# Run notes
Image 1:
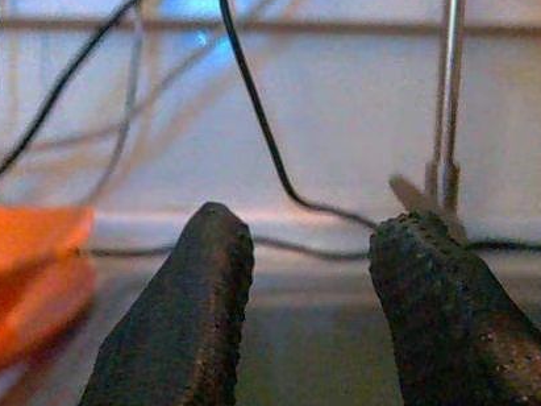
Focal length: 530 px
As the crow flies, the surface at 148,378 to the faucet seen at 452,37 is 0.380 metres.
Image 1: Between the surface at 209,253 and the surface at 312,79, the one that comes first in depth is the surface at 209,253.
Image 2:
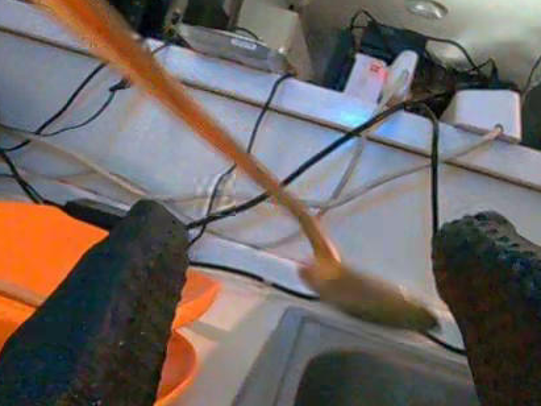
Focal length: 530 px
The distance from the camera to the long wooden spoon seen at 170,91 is 0.096 metres.
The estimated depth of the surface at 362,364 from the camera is 0.486 metres.
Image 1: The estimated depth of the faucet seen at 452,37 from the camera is 0.383 metres.
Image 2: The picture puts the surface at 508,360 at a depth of 0.076 metres.
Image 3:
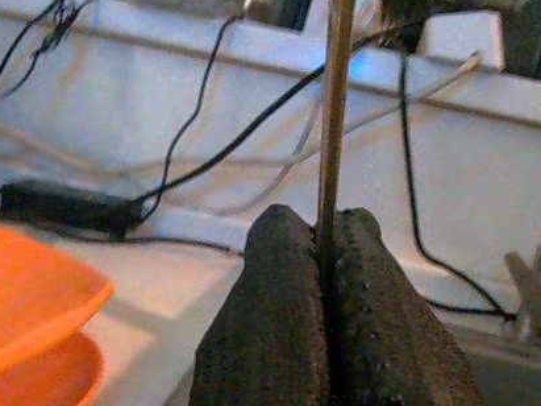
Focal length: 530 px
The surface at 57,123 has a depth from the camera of 0.576 metres.
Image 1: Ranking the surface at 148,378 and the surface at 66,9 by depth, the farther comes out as the surface at 66,9.
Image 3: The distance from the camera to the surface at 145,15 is 0.530 metres.
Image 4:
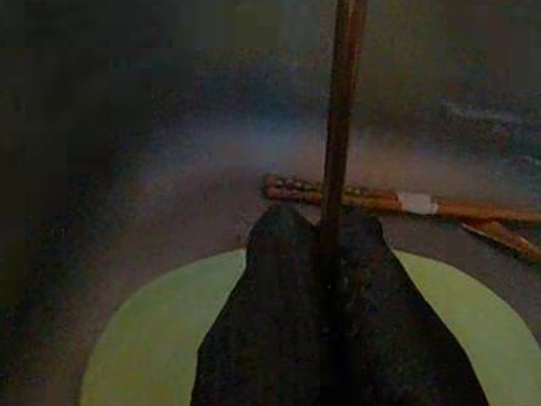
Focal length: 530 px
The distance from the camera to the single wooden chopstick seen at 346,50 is 0.073 metres.
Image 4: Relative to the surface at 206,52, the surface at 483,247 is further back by 0.052 metres.
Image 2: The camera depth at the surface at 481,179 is 0.577 metres.
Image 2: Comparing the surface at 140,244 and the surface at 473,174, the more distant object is the surface at 473,174.
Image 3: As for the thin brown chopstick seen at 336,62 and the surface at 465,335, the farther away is the surface at 465,335.
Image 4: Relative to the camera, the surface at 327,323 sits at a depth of 0.072 metres.
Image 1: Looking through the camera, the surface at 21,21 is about 0.428 metres away.
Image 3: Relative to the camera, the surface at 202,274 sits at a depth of 0.475 metres.
